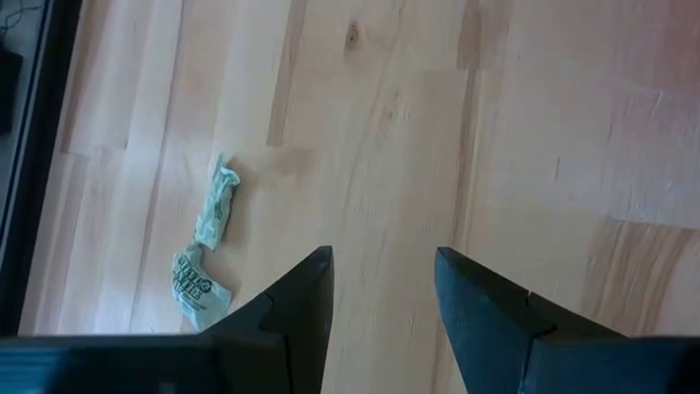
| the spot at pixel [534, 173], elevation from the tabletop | 0 mm |
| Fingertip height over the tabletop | 69 mm |
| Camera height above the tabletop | 175 mm |
